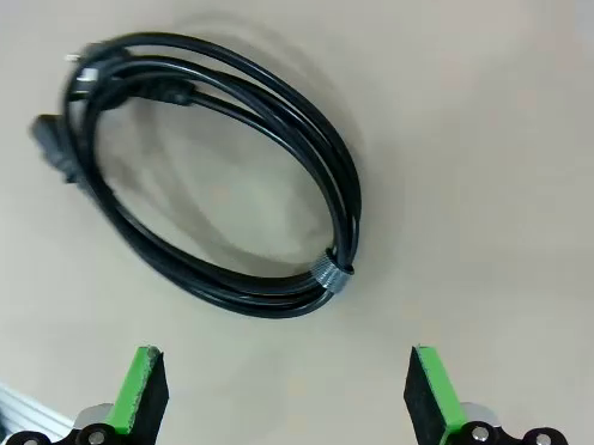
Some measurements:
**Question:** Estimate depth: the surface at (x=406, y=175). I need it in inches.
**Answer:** 8.1 in

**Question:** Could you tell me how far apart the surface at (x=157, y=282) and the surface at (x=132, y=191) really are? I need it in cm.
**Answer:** 5.4 cm

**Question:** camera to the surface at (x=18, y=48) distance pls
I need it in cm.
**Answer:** 22.0 cm

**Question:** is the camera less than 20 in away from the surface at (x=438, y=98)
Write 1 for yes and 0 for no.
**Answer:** 1

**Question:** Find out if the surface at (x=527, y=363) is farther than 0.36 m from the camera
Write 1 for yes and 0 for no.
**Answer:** 0

